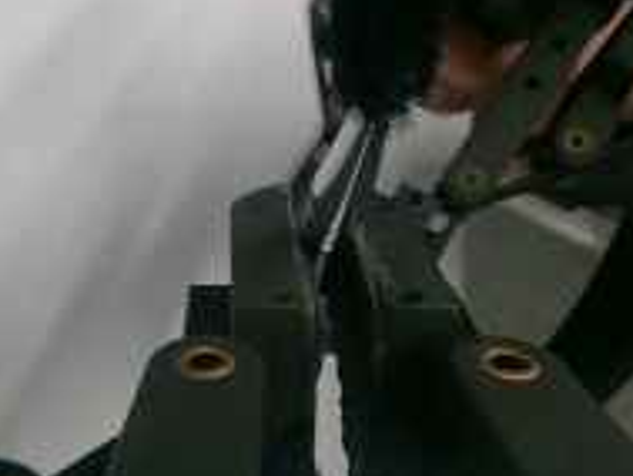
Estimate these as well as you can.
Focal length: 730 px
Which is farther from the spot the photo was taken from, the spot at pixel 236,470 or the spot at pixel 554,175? Looks like the spot at pixel 554,175.
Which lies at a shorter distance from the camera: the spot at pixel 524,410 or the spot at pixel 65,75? The spot at pixel 524,410 is nearer.
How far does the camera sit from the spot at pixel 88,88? Approximately 29 centimetres.
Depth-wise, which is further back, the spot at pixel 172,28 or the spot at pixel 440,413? The spot at pixel 172,28, by depth.
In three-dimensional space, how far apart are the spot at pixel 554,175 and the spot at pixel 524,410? It comes to 10 centimetres.
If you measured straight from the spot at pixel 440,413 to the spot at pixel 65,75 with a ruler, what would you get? About 26 centimetres.
